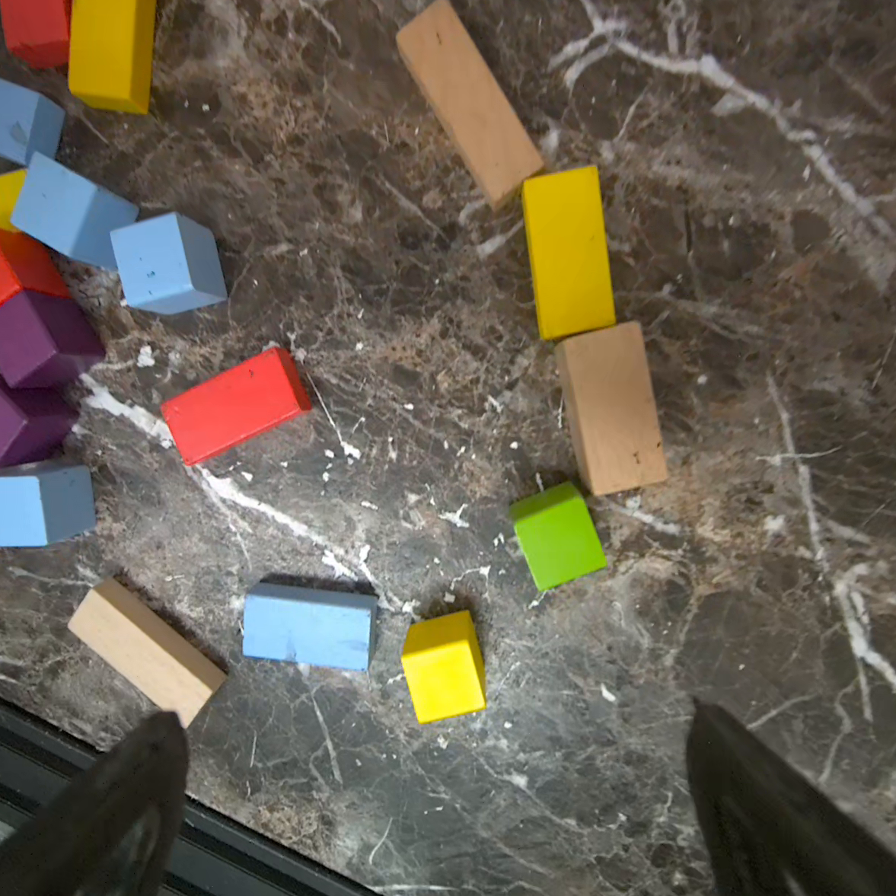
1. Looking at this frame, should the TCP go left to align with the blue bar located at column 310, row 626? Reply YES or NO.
YES
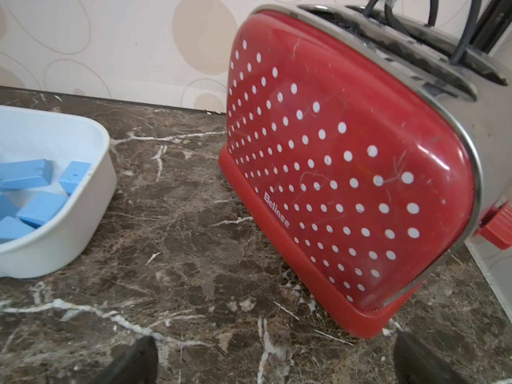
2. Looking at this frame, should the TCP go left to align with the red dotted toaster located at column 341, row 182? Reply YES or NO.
NO
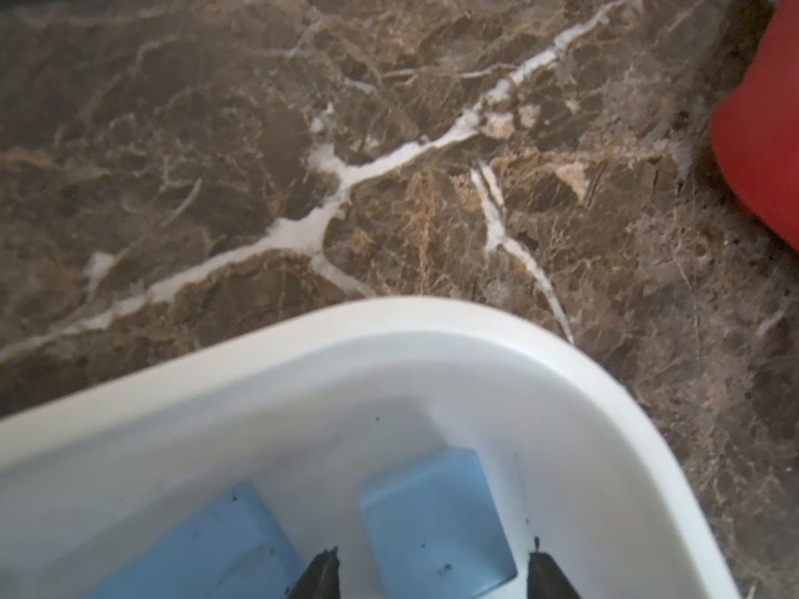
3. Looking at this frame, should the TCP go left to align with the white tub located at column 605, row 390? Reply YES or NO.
NO
